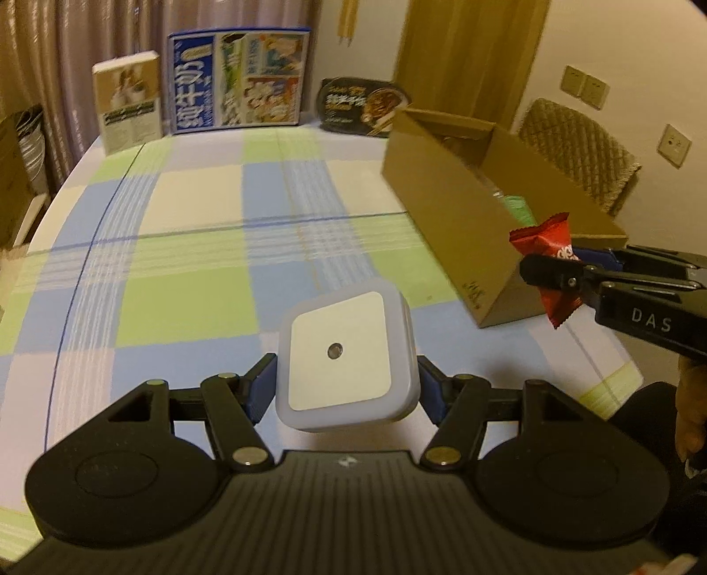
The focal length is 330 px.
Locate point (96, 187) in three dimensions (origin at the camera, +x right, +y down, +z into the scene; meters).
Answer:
(-0.427, -0.159, 0.424)

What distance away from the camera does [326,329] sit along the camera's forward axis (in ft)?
0.47

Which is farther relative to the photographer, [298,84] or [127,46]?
[127,46]

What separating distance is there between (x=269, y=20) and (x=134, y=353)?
150.1cm

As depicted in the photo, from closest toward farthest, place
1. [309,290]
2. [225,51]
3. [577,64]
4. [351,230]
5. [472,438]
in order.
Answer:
[472,438]
[309,290]
[351,230]
[225,51]
[577,64]

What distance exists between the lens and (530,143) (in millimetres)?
859

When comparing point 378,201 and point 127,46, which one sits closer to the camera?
point 378,201

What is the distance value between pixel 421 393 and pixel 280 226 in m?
0.34

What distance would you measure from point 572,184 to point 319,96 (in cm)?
51.3

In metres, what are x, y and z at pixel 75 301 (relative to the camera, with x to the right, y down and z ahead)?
(-0.305, 0.023, 0.276)

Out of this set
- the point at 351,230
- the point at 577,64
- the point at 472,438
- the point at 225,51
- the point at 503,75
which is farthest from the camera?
the point at 503,75

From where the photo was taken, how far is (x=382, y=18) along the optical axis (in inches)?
28.42

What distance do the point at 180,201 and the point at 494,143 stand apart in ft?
1.79

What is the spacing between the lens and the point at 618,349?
0.34 metres

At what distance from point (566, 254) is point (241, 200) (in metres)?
0.41

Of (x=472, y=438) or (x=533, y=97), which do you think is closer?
(x=472, y=438)

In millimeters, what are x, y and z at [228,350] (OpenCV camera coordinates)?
(-107, 62, 279)

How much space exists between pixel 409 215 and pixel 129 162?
513 millimetres

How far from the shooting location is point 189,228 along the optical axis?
0.39 m

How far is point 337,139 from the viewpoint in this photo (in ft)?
2.12

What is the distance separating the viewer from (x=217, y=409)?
0.08 meters

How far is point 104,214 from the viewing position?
0.38m

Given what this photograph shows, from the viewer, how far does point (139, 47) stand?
93.0 centimetres
